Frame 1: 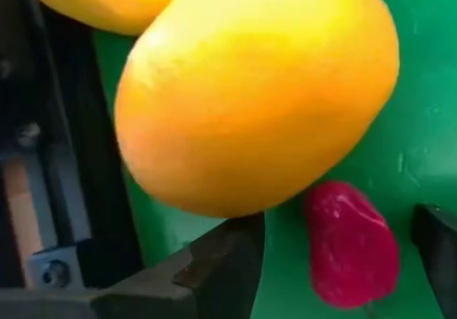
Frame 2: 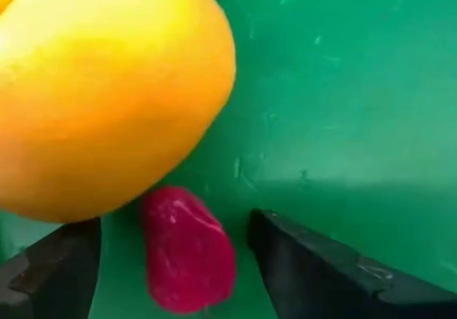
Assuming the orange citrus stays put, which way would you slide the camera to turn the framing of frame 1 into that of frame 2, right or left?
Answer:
Right
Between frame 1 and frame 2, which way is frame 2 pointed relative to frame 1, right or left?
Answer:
Right
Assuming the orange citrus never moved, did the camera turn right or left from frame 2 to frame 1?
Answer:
Left
